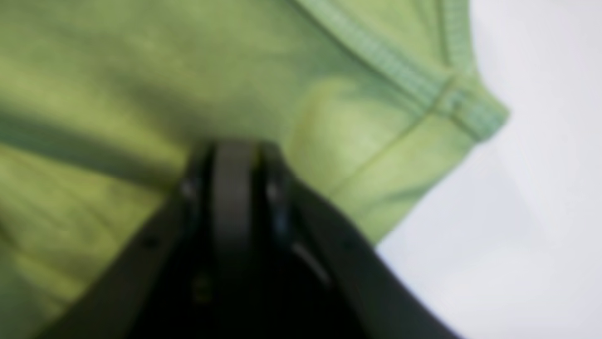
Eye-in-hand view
The surface at (83, 171) sits 11 centimetres from the camera.
The depth of the surface at (301, 159) is 12 centimetres.
In camera coordinates, the surface at (456, 65) has a depth of 12 centimetres.
